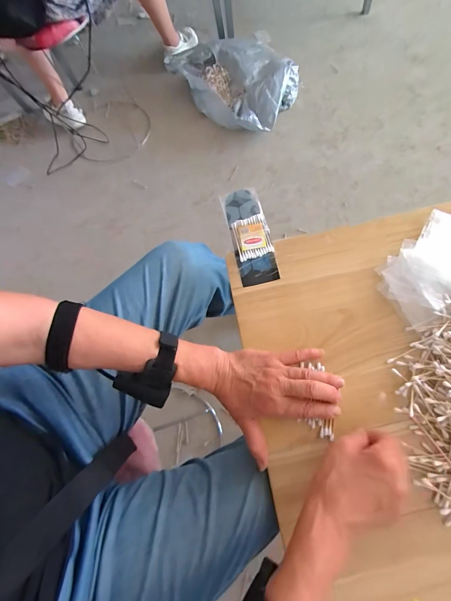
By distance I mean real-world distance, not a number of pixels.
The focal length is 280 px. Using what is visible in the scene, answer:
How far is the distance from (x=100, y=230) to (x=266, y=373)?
1.017 metres

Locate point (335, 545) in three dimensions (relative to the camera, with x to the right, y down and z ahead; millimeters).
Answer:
(101, 217, 255)

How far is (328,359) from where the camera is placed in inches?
15.13

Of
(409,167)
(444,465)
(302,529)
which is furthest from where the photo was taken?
(409,167)

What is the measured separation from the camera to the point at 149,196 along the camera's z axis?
3.890 feet

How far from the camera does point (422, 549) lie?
308 mm

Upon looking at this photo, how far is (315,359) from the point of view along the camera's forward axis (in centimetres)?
38.2

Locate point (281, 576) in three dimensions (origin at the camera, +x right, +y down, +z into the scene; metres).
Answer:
(0.050, 0.228, 0.246)

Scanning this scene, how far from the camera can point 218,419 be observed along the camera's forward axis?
0.877m

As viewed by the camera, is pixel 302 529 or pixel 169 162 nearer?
pixel 302 529

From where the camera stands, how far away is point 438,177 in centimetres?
97.7

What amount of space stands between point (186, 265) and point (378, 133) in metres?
1.135

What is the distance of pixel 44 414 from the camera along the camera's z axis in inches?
14.59

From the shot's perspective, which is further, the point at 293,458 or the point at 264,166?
the point at 264,166

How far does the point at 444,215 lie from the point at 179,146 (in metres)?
1.144

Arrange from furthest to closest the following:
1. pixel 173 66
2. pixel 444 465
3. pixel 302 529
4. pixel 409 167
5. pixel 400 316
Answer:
pixel 173 66 → pixel 409 167 → pixel 400 316 → pixel 444 465 → pixel 302 529

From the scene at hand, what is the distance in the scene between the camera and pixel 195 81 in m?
1.206

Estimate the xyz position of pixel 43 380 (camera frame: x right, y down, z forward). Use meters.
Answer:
(-0.227, 0.099, 0.402)

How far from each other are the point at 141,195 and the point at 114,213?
13.4 centimetres

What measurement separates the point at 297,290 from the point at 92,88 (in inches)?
63.62

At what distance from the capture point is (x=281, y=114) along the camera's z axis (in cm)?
114.1

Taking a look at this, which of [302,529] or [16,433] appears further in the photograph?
[16,433]

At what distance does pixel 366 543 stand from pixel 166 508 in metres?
0.234
